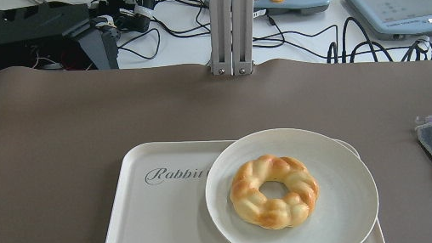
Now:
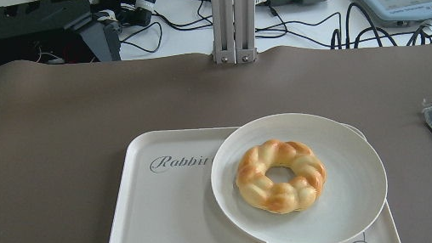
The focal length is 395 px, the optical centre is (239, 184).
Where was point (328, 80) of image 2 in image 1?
[324, 94]
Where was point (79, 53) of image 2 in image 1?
[77, 60]
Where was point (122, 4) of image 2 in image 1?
[120, 10]
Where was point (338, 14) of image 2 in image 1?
[335, 27]
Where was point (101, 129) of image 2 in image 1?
[97, 139]
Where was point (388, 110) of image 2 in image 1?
[381, 126]
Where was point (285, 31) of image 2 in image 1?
[282, 40]
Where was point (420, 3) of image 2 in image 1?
[416, 17]
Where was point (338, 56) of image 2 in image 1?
[335, 70]
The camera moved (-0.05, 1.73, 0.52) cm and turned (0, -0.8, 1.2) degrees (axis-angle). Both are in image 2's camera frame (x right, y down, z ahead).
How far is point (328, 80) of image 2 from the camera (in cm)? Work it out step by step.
Match in image 1: (324, 94)
Lens distortion: small
Corrected for the turn = (324, 94) rotated by (0, 0.8, -1.2) degrees = (328, 92)
Parallax in y = 92 - 80 = 12 px
Pixels from centre = 92 - 184 = -92 px
Depth = (focal length * move down - pixels from centre * move ahead) / parallax = (395 * 1.73 - (-92) * 0.52) / 12 = (683.35 - (-47.84)) / 12 = 731.19 / 12 = 60.9 cm
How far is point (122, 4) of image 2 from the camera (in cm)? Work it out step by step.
Match in image 1: (120, 10)
Lens distortion: small
Corrected for the turn = (120, 10) rotated by (0, 0.8, -1.2) degrees = (122, 13)
Parallax in y = 13 - 4 = 9 px, too small to triangulate
Estimated depth ~ 88.6 cm
